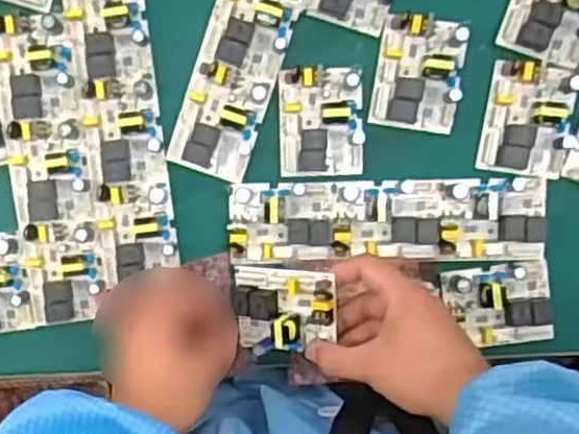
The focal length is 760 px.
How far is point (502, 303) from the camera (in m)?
0.56
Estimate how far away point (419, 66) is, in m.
0.55
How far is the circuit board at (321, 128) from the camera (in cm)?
57.0
